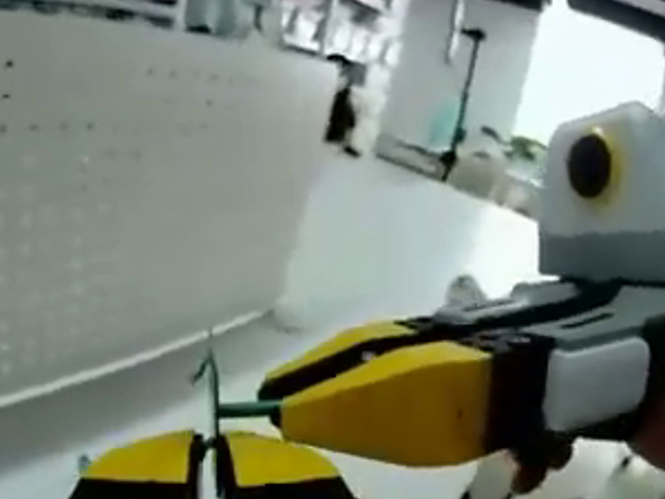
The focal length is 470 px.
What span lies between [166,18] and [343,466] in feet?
8.897

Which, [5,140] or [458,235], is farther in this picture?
[458,235]

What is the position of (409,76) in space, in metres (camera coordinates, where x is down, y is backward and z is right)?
(-1.974, -5.231, 0.987)

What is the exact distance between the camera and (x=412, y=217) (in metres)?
1.408

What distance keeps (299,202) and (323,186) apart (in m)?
0.817

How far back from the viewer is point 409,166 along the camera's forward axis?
2.382 metres

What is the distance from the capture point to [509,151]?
3876mm

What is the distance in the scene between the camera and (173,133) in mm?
413

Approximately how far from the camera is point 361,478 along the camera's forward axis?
457 millimetres

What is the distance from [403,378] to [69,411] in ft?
1.378

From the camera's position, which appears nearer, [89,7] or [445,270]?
[445,270]

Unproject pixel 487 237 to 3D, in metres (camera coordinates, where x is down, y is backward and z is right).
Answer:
(-0.030, -1.439, 0.496)

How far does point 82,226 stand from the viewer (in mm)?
371

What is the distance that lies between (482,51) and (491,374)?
5848mm

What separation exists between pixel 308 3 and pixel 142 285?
12.591ft

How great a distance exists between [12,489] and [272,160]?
457 millimetres

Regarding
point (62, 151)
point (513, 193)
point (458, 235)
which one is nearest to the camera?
point (62, 151)

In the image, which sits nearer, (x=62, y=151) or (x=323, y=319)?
(x=62, y=151)

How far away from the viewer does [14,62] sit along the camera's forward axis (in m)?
0.257

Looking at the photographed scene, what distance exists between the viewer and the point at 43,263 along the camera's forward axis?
1.152ft

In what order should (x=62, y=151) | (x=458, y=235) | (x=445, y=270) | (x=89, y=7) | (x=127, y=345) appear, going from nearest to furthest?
(x=62, y=151) < (x=127, y=345) < (x=445, y=270) < (x=458, y=235) < (x=89, y=7)

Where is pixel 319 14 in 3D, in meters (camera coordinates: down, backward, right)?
(-2.007, -3.717, -0.025)

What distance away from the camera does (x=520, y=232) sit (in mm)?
1626
